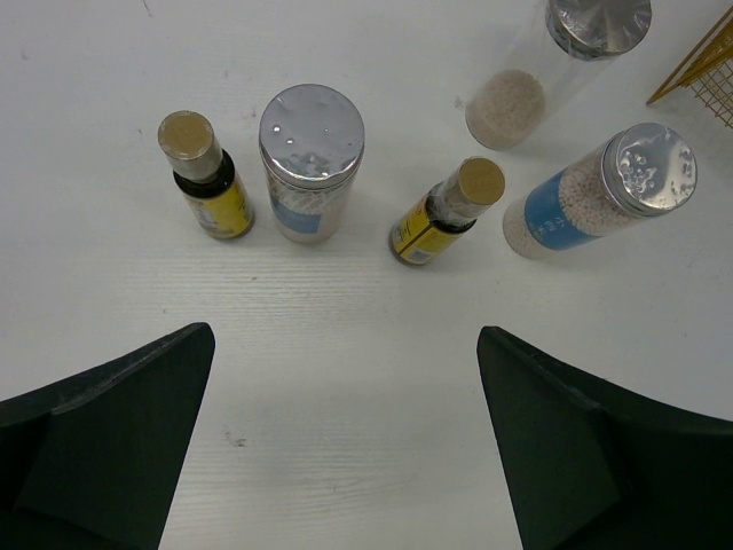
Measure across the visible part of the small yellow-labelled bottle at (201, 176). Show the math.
True span ≈ 3.4 cm
Edges: (180, 187), (232, 161)
Apparent span = sqrt((232 - 180)^2 + (187 - 161)^2) = 58 px
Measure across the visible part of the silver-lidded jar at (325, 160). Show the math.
True span ≈ 5.2 cm
Edges: (266, 169), (362, 156)
Apparent span = sqrt((362 - 266)^2 + (169 - 156)^2) = 97 px
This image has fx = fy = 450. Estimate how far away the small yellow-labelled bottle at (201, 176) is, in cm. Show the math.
Distance = focal length * true span / apparent span = 450 * 3.4 / 58 = 26.4 cm
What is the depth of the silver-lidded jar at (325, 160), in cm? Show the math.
Distance = focal length * true span / apparent span = 450 * 5.2 / 97 = 24.1 cm
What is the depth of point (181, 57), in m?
0.384
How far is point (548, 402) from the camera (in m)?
0.095
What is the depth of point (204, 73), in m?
0.385
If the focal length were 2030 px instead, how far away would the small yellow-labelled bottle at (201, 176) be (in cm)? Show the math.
Distance = focal length * true span / apparent span = 2030 * 3.4 / 58 = 119.0 cm
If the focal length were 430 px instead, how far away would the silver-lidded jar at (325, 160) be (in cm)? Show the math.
Distance = focal length * true span / apparent span = 430 * 5.2 / 97 = 23.1 cm
